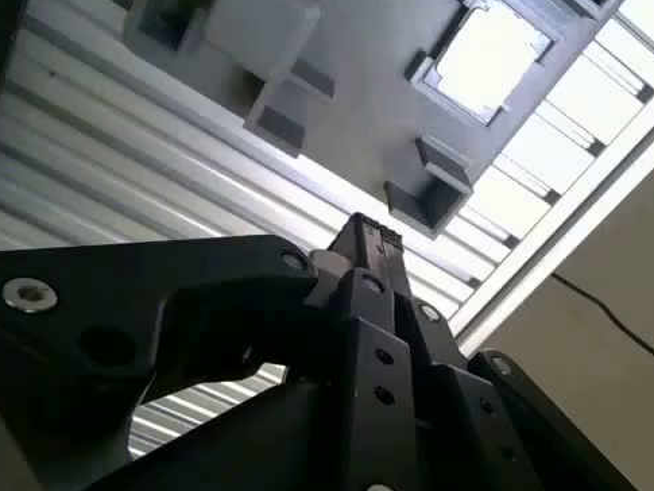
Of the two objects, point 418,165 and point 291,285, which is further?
point 418,165

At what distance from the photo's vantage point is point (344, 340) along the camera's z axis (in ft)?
0.305

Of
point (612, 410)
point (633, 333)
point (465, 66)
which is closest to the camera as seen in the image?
point (465, 66)

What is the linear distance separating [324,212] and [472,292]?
124 millimetres

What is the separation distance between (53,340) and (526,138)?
31.2 cm

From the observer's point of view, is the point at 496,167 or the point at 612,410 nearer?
the point at 496,167

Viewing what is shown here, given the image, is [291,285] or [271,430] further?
[291,285]

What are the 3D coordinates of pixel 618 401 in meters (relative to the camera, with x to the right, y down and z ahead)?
(0.862, 0.460, 1.515)

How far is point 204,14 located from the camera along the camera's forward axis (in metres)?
0.259

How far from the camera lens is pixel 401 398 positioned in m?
0.082

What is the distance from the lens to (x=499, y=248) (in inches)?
14.28

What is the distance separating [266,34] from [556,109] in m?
0.219

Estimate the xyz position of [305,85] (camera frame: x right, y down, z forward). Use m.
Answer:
(-0.010, -0.080, 0.270)

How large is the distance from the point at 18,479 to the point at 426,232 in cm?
26.5

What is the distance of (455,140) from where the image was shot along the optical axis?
12.55 inches

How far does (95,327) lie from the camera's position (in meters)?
0.071

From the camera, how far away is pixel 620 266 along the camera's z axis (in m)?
1.285

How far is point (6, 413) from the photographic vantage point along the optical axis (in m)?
0.066

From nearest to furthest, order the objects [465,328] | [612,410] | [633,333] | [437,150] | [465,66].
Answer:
[465,66], [437,150], [465,328], [633,333], [612,410]

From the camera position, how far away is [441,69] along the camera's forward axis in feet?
0.940

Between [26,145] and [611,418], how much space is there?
1711 mm

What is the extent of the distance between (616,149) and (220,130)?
9.67 inches

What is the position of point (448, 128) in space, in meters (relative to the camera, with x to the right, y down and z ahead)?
(0.072, -0.069, 0.315)
